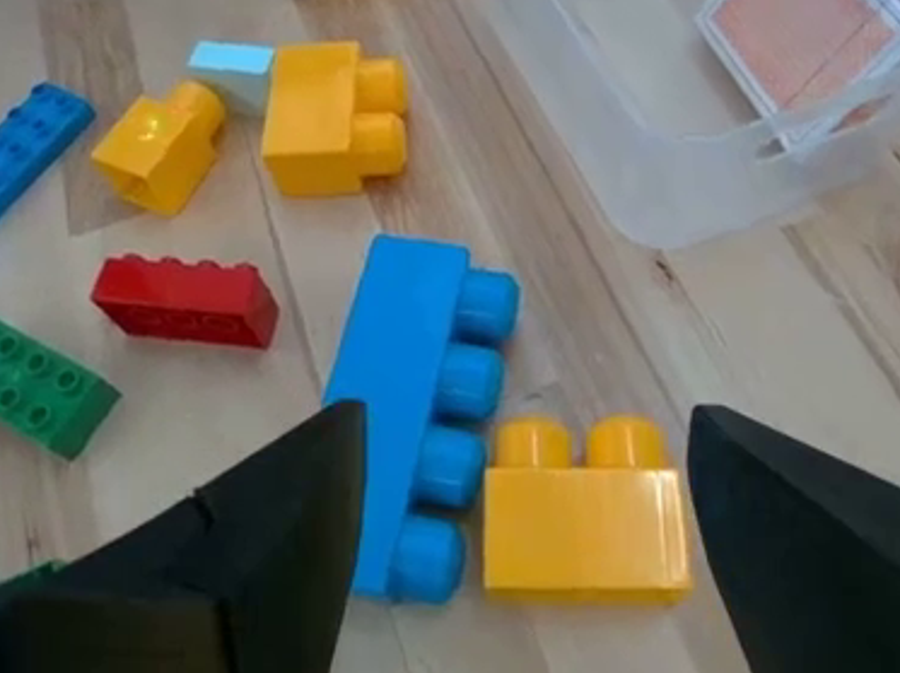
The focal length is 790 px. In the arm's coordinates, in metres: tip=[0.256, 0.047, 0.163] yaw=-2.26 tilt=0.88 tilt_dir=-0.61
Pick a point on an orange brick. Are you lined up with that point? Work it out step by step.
Orange brick: at (585, 531)
Spot straight below the gripper: (539, 614)
Error right in the picture ≈ 0.015 m
Error up in the picture ≈ 0.021 m
Picture right, in the arm's axes = (cos(yaw), sin(yaw)) = (cos(-2.26), sin(-2.26)) = (-0.636, -0.772)
Picture up, in the arm's axes = (-sin(yaw), cos(yaw)) = (0.772, -0.636)
Move = error right × picture right + error up × picture up = 0.015 × (-0.636, -0.772) + 0.021 × (0.772, -0.636) = (0.007, -0.025) m
Target = tip + move = (0.256, 0.047) + (0.007, -0.025) = (0.263, 0.022) m
Distance to move = √(0.007² + (-0.025)²) = 0.026 m
Lined up (within 0.02 m)? 0.026 ≥ 0.02, so no
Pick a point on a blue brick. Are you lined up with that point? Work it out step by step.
Blue brick: at (418, 406)
Spot straight below the gripper: (539, 614)
Error right in the picture ≈ -0.038 m
Error up in the picture ≈ 0.066 m
Picture right, in the arm's axes = (cos(yaw), sin(yaw)) = (cos(-2.26), sin(-2.26)) = (-0.636, -0.772)
Picture up, in the arm's axes = (-sin(yaw), cos(yaw)) = (0.772, -0.636)
Move = error right × picture right + error up × picture up = -0.038 × (-0.636, -0.772) + 0.066 × (0.772, -0.636) = (0.075, -0.013) m
Target = tip + move = (0.256, 0.047) + (0.075, -0.013) = (0.331, 0.034) m
Distance to move = √(0.075² + (-0.013)²) = 0.076 m
Lined up (within 0.02 m)? 0.076 ≥ 0.02, so no
